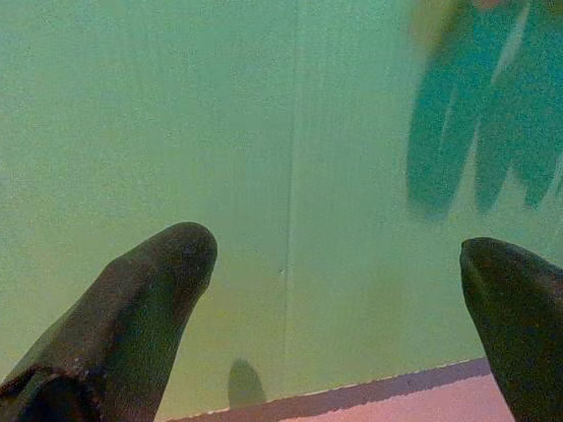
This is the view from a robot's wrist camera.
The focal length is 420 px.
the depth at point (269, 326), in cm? 17.2 cm.
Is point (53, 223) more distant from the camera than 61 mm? Yes.
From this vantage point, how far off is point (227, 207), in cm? 13.5 cm.
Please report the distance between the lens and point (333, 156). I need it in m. 0.133 m.
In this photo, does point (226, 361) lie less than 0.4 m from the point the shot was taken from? Yes.
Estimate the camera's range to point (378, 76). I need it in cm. 12.1 cm.
